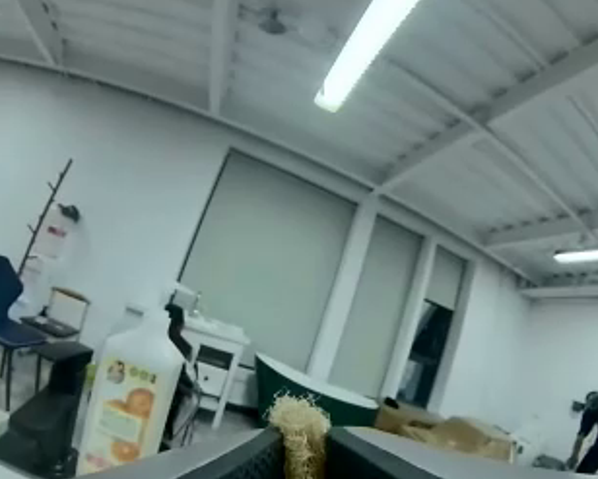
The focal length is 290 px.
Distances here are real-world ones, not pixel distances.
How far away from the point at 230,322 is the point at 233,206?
1.223m

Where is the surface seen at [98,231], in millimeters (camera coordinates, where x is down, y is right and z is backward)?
(-122, -1928, -2526)

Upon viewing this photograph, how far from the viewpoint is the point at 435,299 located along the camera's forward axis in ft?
11.906

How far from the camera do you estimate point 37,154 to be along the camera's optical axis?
2433 mm

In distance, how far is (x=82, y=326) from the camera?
78.78 inches

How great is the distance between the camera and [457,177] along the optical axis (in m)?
2.864

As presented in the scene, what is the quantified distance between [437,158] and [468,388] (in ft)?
10.063

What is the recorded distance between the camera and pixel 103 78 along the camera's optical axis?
2.634 meters

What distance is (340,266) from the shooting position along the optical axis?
10.849 ft

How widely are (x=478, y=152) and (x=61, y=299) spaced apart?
12.403 ft

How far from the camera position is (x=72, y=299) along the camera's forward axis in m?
1.998

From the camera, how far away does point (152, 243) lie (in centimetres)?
270.1

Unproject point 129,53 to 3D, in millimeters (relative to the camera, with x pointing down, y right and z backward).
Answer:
(-1908, -1663, -2510)

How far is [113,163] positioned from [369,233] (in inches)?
113.34

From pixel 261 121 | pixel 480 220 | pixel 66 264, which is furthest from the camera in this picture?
pixel 480 220

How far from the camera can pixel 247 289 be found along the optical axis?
297.2cm

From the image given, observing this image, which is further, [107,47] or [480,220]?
[480,220]

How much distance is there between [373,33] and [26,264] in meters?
3.052

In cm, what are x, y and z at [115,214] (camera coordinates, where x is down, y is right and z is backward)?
(-28.6, -178.0, -261.6)

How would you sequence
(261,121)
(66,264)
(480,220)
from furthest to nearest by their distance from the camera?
(480,220) > (261,121) > (66,264)

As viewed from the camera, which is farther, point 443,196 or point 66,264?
point 443,196

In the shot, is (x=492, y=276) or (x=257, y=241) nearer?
(x=257, y=241)

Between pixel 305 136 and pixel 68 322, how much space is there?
9.390 feet
